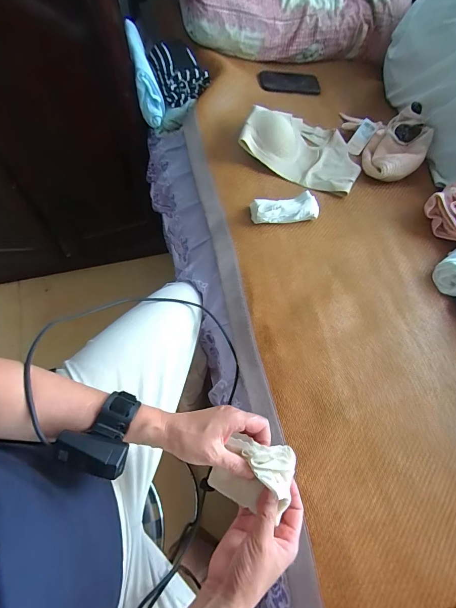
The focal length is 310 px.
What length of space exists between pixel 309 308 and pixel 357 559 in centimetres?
37.7

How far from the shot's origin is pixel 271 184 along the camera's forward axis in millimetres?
736

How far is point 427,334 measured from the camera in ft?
1.808

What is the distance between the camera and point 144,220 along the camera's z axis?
3.664ft

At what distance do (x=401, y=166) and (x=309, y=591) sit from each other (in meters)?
0.819

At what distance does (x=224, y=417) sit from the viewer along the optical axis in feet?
1.154

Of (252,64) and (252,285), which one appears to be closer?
(252,285)

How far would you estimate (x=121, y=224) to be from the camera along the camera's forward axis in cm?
112.4

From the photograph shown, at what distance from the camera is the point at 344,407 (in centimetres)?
48.4

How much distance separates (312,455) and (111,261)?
3.422 ft

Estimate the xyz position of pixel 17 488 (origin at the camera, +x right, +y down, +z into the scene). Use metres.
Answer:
(-0.198, 0.175, 0.299)

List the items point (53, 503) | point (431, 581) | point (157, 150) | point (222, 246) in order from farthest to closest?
1. point (157, 150)
2. point (222, 246)
3. point (431, 581)
4. point (53, 503)

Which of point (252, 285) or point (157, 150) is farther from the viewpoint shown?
point (157, 150)

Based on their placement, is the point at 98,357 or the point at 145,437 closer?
the point at 145,437

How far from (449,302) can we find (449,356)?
0.379ft

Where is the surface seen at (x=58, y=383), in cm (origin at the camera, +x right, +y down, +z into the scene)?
(-18.7, 8.9, 35.3)

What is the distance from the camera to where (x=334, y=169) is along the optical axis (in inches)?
29.82

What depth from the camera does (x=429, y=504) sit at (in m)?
0.422

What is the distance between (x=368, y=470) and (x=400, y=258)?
0.417 meters

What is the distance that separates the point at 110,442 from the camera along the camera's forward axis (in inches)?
12.81

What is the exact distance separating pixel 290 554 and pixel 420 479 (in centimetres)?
24.6

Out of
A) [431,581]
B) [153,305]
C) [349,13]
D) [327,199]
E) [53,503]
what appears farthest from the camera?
[349,13]

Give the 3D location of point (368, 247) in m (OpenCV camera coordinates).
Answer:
(0.295, -0.116, 0.643)
